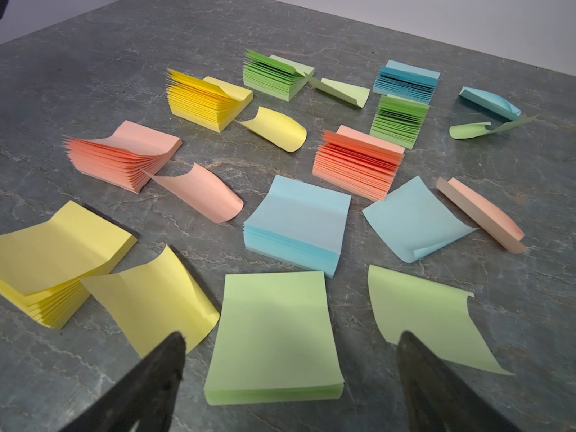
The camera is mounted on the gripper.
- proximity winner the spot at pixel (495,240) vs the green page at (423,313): The green page at (423,313).
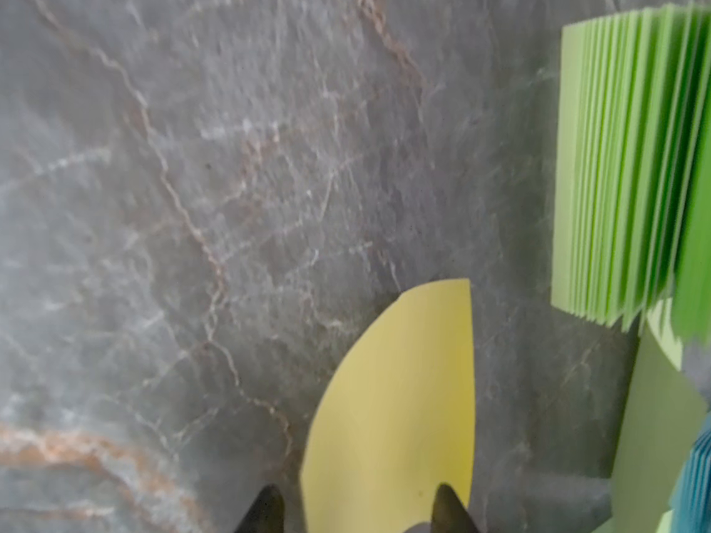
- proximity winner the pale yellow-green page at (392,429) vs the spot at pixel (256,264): The spot at pixel (256,264).
